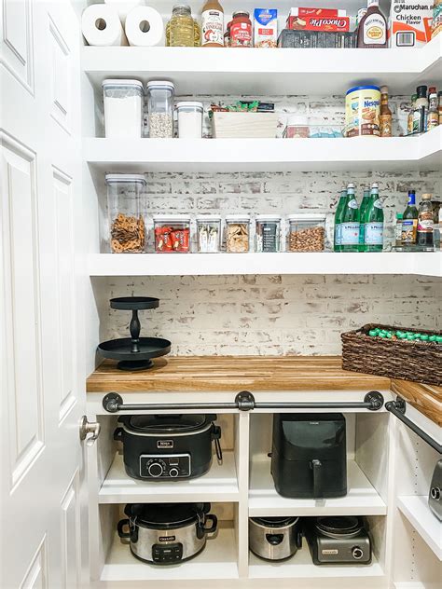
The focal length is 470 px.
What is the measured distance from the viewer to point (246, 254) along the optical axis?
76.7 inches

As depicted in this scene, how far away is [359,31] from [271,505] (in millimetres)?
1995

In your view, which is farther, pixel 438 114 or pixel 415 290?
pixel 415 290

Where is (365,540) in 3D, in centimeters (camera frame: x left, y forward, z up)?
(-60, 195, -102)

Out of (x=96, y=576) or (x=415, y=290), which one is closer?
(x=96, y=576)

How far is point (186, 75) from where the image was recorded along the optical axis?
6.41 ft

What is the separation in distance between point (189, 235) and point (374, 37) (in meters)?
1.13

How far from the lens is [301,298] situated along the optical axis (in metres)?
2.26

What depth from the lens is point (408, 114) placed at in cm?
206

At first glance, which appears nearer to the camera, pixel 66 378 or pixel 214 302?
pixel 66 378

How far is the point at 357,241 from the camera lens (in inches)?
79.4

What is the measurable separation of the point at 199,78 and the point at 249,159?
42cm

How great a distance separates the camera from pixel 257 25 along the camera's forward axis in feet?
6.56

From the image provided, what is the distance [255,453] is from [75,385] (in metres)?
1.15

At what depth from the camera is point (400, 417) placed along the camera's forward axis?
1727 mm

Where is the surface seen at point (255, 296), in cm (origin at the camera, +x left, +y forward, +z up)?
(-16, 225, -1)

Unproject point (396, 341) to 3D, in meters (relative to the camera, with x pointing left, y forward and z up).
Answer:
(-0.68, 1.82, -0.18)

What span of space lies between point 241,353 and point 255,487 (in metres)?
0.60

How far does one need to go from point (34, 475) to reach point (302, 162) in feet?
5.05

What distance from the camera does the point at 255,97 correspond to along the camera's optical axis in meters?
2.22

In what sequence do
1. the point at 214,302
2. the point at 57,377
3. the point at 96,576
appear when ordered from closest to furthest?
the point at 57,377 → the point at 96,576 → the point at 214,302

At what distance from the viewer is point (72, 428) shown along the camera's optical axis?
1.34 meters

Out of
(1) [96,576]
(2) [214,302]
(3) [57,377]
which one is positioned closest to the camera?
(3) [57,377]
